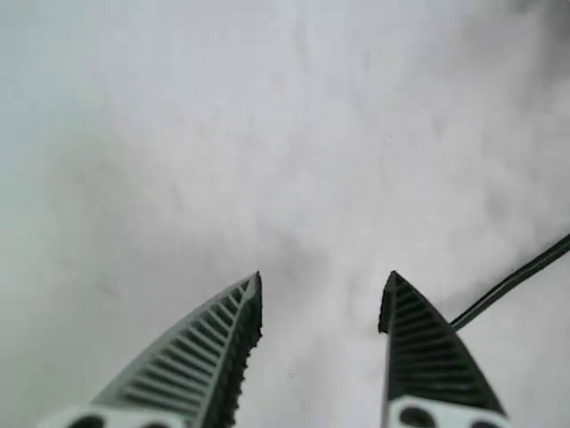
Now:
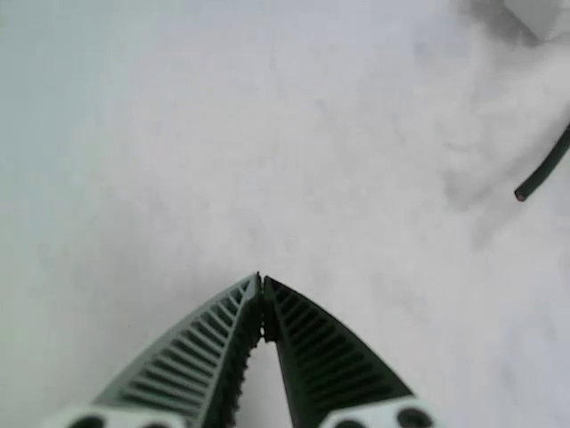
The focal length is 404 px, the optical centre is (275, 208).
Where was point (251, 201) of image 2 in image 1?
[278, 200]
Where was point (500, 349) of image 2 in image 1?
[514, 357]
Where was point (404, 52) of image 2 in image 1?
[449, 40]
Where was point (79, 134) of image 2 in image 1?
[81, 109]
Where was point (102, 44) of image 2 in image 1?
out of view
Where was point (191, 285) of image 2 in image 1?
[217, 284]
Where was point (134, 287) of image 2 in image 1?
[158, 283]
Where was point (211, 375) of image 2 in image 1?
on the gripper
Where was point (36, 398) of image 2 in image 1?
[67, 384]
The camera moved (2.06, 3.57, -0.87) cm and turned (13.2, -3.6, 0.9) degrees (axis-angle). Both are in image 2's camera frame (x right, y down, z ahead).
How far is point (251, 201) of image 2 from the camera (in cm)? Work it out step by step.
Same point in image 1: (278, 200)
Lens distortion: small
Without the rotation = (278, 200) rotated by (-13.2, 3.6, -0.9) degrees = (305, 294)
Parallax in y = 294 - 201 = 93 px
Pixels from centre = 294 - 208 = 86 px
Depth = (focal length · move down - pixels from centre · move ahead) / parallax = (404 · 3.57 - 86 · (-0.87)) / 93 = (1442.28 - (-74.82)) / 93 = 1517.1 / 93 = 16.3 cm
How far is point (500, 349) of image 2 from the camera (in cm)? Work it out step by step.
Same point in image 1: (514, 357)
Lens distortion: small
Without the rotation = (514, 357) rotated by (-13.2, 3.6, -0.9) degrees = (587, 480)
Parallax in y = 480 - 349 = 131 px
Pixels from centre = 480 - 208 = 272 px
Depth = (focal length · move down - pixels from centre · move ahead) / parallax = (404 · 3.57 - 272 · (-0.87)) / 131 = (1442.28 - (-236.64)) / 131 = 1678.92 / 131 = 12.8 cm
